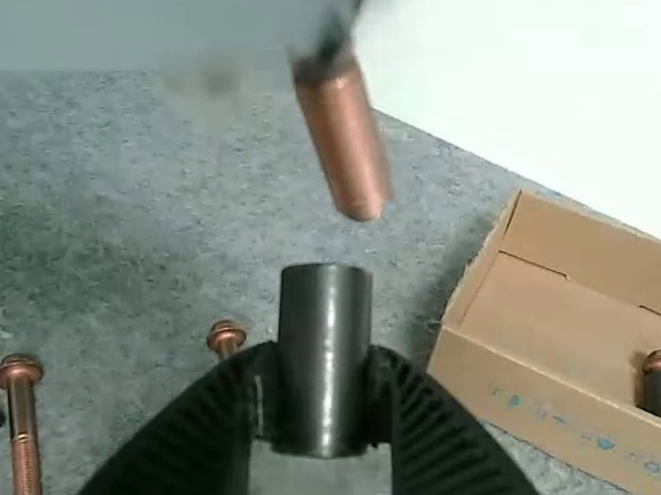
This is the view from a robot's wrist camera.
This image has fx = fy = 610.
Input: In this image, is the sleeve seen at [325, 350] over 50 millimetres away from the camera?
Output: yes
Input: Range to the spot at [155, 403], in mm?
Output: 304 millimetres
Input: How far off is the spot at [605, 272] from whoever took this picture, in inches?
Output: 15.7 inches
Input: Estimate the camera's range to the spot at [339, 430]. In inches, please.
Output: 4.4 inches
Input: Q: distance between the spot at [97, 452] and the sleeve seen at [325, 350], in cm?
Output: 21.1 centimetres
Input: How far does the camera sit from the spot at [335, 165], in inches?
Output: 3.5 inches
